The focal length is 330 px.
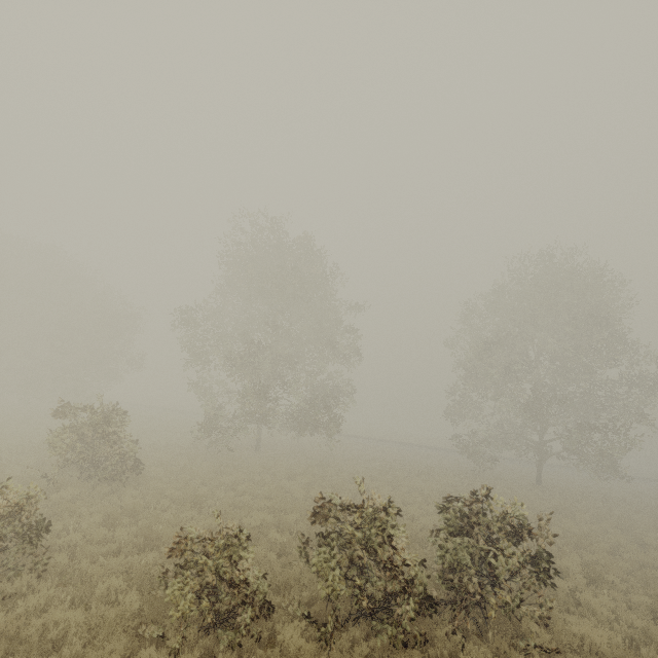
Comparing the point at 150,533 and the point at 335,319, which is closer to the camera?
the point at 150,533

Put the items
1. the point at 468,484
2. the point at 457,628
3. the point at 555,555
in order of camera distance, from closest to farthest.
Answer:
the point at 457,628
the point at 555,555
the point at 468,484

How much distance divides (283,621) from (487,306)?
26.9 meters

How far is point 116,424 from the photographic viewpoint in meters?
14.2

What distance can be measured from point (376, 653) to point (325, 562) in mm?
1980

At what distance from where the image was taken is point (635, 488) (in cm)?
3250

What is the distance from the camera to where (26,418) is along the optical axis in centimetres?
2555

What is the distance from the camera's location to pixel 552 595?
9.06 metres

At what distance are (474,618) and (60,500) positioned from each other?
1284cm

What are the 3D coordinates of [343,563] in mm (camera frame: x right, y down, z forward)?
(293, 4619, 6469)

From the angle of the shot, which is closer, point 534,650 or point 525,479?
point 534,650

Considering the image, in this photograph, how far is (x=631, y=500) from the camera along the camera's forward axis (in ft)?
82.6

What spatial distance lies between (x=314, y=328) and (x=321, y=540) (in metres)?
20.5

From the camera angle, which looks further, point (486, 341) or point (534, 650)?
point (486, 341)

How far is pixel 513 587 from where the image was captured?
9453 mm

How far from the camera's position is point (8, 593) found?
20.9ft

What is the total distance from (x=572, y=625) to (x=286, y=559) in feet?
23.8

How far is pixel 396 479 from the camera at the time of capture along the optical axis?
21734mm

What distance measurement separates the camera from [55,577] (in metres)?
7.38

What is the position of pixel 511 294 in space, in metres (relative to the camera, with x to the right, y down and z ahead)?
(15.32, -2.89, 27.62)

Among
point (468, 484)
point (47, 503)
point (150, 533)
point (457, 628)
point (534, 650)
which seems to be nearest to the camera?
point (534, 650)
